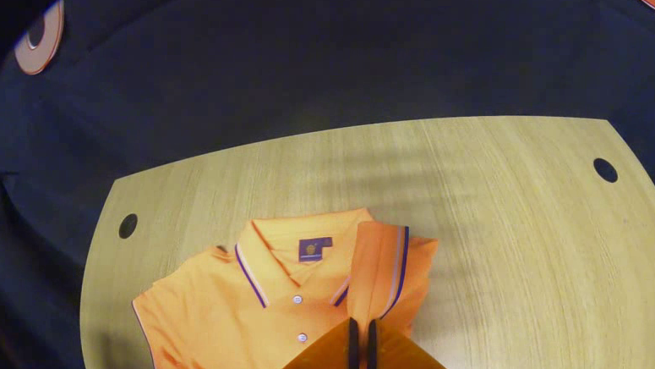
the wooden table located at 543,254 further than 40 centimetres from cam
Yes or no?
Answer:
No
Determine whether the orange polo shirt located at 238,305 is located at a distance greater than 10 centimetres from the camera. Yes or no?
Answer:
Yes
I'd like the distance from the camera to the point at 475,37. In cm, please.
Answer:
23.4 centimetres
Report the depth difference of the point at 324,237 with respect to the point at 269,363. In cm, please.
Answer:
9.1 centimetres
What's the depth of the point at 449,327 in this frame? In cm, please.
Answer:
21.0 centimetres
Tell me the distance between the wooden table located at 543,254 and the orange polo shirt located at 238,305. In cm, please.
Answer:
35.5 centimetres
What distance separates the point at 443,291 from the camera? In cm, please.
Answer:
23.7 centimetres
